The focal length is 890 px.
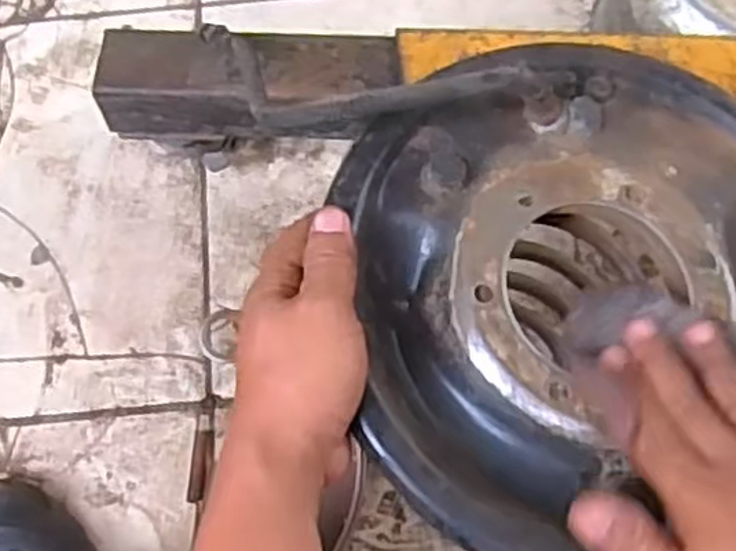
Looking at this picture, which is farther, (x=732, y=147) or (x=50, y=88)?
(x=50, y=88)

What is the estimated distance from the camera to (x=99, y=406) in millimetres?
732

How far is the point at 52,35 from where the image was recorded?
854 millimetres

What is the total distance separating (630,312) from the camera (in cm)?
44.0

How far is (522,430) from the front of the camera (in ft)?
1.40

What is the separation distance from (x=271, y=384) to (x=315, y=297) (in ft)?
0.14

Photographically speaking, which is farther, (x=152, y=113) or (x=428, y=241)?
(x=152, y=113)

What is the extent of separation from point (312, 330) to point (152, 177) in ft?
1.53

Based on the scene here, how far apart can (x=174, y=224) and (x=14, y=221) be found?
0.470ft

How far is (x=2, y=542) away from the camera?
2.094 ft

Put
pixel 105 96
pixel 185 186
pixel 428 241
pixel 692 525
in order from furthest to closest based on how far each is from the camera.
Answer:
1. pixel 185 186
2. pixel 105 96
3. pixel 428 241
4. pixel 692 525

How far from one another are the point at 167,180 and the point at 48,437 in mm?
241

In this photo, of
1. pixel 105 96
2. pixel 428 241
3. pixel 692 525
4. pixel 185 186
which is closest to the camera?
pixel 692 525

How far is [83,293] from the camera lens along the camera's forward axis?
76.3 cm

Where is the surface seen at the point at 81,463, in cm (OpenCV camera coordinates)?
(-22.8, 14.9, 71.5)

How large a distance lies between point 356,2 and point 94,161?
29.7 centimetres

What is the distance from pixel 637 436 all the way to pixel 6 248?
58.1 centimetres

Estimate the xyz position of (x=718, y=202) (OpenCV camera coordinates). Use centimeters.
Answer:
(18.0, -3.8, 46.7)

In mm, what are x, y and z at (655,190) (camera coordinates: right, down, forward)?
(147, -44, 464)

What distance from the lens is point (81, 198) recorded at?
31.09 inches

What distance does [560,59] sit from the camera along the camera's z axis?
0.47m

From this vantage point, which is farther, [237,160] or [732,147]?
[237,160]

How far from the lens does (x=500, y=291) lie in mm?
438
